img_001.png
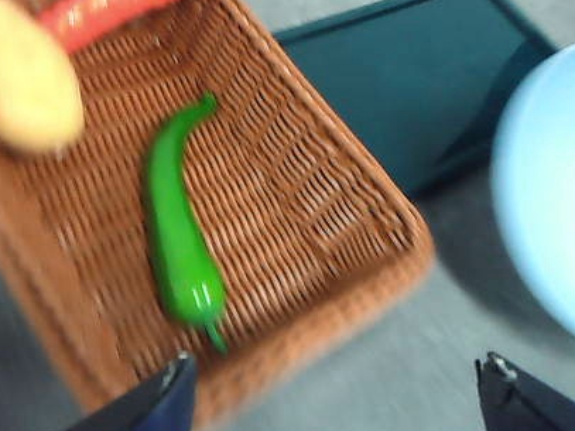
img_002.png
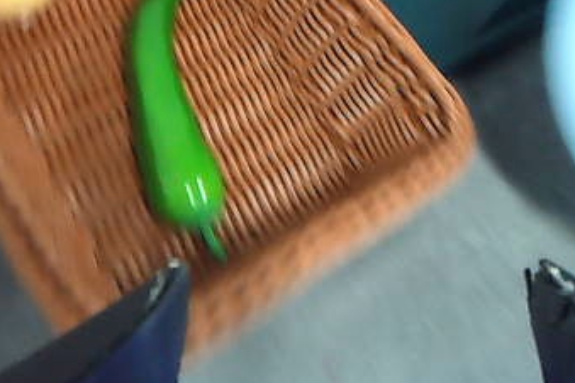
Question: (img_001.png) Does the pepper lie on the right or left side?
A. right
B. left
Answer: B. left

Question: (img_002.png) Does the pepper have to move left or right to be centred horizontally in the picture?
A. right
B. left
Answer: A. right

